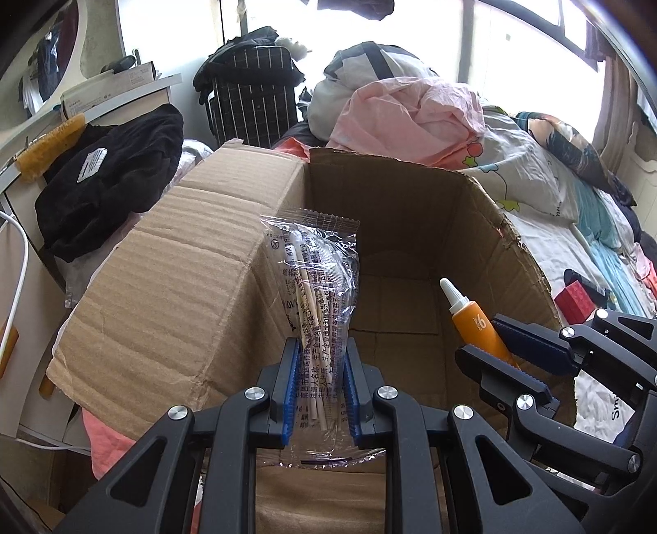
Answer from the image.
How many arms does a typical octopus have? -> Eight arms
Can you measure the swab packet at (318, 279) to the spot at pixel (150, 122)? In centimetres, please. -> 36.6
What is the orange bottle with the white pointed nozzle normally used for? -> A bottle with a nozzle like that is normally used to squeeze out a liquid, such as glue, in small amounts.
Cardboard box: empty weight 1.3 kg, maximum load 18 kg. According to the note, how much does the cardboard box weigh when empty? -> The cardboard box weighs 1.3 kg when empty.
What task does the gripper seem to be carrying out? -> It seems to be moving a clear plastic packet of thin sticks into or out of an open cardboard box.
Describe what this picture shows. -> A black two-jawed gripper holds a clear packet of thin sticks over an open cardboard box with an orange bottle by its side, in a cluttered room with clothes and bedding piled behind.
